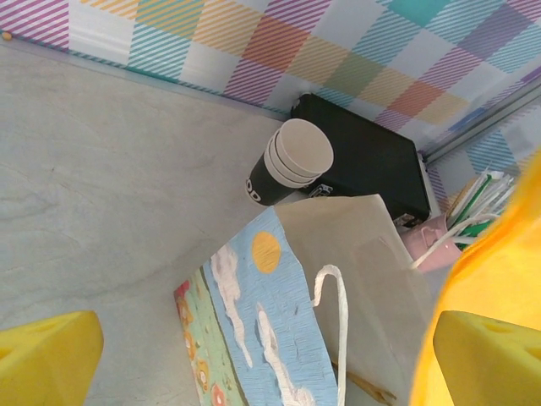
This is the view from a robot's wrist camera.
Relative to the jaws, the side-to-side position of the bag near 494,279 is 9.4 centimetres to the right.
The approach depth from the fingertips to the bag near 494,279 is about 4.0 centimetres.
